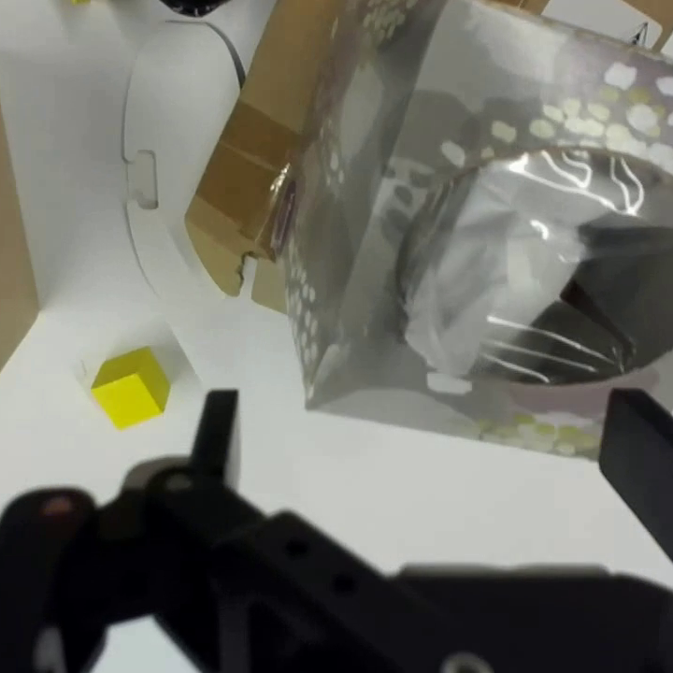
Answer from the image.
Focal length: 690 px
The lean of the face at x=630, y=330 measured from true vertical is 67°.
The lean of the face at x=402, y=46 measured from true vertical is 8°.
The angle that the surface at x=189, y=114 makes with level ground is 1°.
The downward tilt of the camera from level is 62°.
